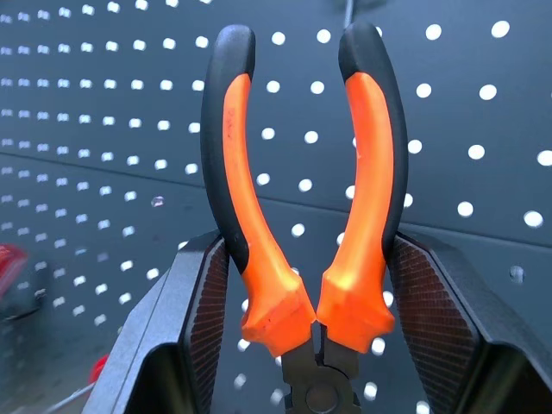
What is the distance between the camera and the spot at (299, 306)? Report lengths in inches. 3.4 in
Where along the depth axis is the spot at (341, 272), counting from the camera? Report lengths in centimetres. 8.8 cm
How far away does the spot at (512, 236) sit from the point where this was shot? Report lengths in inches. 5.6 in
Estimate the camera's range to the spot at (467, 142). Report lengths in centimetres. 14.8 cm
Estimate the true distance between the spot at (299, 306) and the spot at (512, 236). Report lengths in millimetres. 111 mm
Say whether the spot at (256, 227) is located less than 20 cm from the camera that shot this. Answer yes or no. yes
